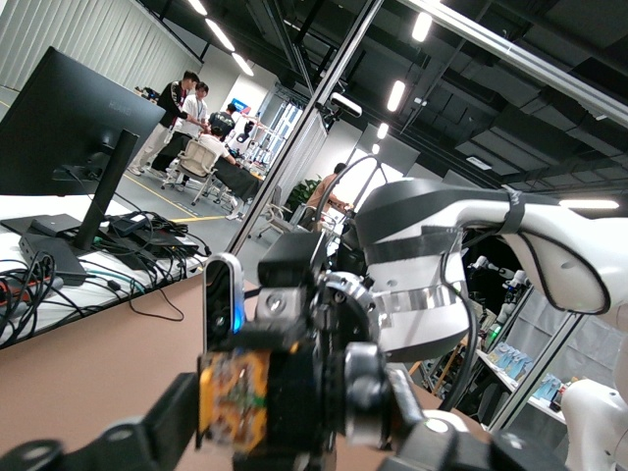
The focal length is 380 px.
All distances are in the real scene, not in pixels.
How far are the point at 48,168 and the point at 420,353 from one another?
92.2 cm

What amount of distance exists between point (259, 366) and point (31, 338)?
0.70m

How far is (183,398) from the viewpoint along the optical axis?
0.14 meters

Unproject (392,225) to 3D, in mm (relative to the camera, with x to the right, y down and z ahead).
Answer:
(78, -15, 392)

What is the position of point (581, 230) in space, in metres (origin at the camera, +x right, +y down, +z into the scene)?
(0.297, -0.011, 0.423)

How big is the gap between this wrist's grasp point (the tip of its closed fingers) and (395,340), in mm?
229

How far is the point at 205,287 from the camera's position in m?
0.20

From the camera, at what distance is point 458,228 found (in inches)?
15.70

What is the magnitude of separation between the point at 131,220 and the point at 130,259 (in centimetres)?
18.1

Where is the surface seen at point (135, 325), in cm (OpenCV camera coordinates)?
(-39.9, 18.8, 83.2)

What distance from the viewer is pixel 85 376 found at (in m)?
0.62

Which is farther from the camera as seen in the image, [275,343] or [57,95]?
[57,95]

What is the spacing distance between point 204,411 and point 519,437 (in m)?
0.11

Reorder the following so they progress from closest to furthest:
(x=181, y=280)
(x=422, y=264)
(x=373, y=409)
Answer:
(x=373, y=409)
(x=422, y=264)
(x=181, y=280)

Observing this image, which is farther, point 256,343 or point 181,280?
point 181,280

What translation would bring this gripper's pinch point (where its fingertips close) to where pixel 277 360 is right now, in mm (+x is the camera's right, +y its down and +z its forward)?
(-6, -13, -9)

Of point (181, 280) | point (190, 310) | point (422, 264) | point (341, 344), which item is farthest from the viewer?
point (181, 280)

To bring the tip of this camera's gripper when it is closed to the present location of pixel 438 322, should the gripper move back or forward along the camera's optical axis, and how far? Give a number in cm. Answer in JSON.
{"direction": "forward", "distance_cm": 20.7}

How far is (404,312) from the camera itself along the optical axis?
0.38 meters

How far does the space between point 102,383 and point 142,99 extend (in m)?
0.72

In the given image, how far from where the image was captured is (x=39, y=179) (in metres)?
0.87

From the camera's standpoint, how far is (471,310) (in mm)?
378

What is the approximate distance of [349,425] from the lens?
0.15m

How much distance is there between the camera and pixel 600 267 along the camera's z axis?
41.2 cm

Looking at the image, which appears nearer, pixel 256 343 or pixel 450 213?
pixel 256 343

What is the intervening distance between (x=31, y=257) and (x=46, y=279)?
0.16 metres

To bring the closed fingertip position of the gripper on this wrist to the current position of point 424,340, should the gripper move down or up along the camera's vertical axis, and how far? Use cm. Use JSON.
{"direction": "down", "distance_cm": 3.6}
